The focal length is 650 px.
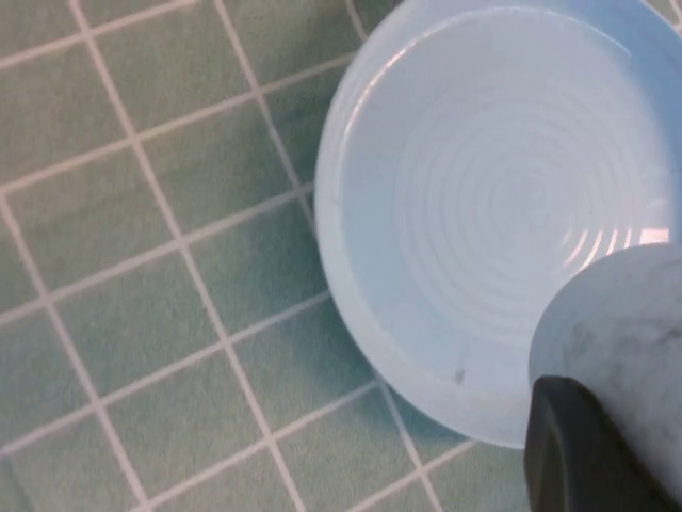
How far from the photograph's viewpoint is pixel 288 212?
294 millimetres

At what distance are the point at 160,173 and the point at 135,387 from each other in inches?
3.64

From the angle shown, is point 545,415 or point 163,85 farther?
point 163,85

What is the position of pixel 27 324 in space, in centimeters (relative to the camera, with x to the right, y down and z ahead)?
(-13.0, 2.6, 26.8)

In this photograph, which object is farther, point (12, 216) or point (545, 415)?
point (12, 216)

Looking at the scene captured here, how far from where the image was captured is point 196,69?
0.925 ft

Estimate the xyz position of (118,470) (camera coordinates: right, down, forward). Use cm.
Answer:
(-9.6, 8.9, 27.8)

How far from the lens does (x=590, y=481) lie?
0.267ft

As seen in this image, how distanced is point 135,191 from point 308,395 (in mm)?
118

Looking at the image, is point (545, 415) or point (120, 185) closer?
point (545, 415)

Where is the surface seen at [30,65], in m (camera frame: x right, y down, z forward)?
(-0.127, -0.079, 0.264)

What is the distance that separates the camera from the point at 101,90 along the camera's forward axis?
0.272 meters

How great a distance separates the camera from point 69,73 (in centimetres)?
26.9

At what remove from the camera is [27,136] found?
0.264 m

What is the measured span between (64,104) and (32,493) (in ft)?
0.527

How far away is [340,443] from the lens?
0.303m

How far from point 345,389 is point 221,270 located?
0.264 ft

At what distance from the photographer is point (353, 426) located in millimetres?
304

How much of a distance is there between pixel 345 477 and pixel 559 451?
0.224 metres

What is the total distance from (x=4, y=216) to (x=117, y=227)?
1.69 inches

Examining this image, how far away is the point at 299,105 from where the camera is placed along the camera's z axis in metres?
0.295
